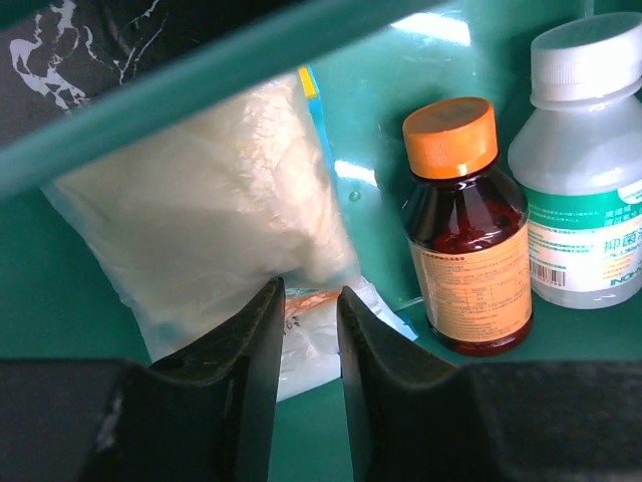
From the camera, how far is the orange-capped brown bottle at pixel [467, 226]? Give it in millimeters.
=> Around 131 millimeters.
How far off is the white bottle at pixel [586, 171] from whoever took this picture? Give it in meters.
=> Around 0.123 meters.
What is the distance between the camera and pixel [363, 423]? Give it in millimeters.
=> Around 73 millimeters.
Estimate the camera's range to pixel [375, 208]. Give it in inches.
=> Around 6.6 inches.
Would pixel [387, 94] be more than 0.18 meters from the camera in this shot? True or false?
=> False.
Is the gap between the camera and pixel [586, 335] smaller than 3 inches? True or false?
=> False.
